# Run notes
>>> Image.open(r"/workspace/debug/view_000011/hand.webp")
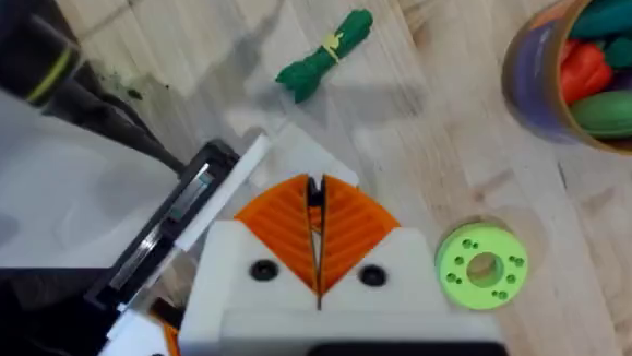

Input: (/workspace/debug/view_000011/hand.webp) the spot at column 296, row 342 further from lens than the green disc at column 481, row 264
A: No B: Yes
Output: A
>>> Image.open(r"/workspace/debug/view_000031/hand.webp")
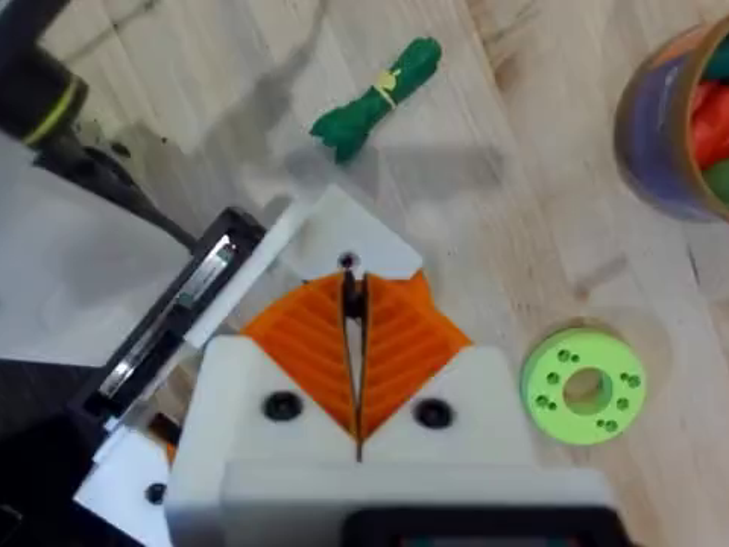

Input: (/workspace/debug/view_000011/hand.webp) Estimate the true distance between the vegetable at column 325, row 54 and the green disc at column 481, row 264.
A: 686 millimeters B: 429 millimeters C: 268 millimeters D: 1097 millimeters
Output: C
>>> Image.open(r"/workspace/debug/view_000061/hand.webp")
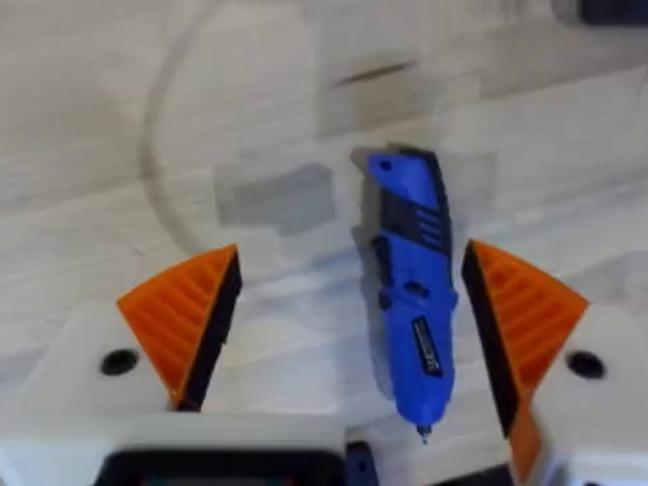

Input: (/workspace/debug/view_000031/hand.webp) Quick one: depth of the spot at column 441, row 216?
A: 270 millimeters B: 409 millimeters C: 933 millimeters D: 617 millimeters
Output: B
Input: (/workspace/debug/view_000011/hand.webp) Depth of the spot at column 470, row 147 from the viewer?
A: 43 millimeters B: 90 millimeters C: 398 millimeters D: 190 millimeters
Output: C
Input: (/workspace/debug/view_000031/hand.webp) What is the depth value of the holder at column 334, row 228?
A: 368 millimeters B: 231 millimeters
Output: B
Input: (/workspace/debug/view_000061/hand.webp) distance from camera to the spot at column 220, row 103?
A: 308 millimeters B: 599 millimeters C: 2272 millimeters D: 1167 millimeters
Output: A
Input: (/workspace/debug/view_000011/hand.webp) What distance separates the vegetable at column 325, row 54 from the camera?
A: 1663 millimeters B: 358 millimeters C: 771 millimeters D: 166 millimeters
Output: B
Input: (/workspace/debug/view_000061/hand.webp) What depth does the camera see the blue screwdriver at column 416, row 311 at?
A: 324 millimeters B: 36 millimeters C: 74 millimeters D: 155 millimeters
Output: A
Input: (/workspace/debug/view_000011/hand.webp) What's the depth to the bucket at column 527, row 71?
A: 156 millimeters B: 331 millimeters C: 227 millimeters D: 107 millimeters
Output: B
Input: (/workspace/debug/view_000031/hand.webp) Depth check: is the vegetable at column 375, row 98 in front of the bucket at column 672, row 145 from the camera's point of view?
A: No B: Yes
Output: A
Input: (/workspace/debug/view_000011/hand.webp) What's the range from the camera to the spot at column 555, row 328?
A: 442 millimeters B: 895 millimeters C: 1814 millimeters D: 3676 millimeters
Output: A
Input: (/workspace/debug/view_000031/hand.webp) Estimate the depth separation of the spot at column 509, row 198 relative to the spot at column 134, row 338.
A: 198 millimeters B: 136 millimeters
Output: A
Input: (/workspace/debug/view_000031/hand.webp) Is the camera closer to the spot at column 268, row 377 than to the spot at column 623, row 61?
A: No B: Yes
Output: B
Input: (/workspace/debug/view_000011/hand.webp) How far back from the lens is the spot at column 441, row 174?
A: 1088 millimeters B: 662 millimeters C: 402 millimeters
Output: C
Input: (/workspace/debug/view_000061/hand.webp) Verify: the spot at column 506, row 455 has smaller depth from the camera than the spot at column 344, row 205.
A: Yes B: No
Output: B
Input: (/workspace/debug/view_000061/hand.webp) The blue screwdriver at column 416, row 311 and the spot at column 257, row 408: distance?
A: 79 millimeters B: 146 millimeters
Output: B
